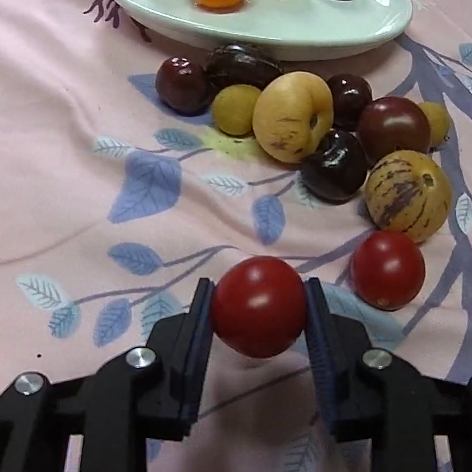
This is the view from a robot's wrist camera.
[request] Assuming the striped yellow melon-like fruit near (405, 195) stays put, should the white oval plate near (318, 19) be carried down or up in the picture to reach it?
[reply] down
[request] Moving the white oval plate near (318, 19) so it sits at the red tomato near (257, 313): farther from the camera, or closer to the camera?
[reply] closer
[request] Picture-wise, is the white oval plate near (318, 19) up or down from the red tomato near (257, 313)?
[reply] up
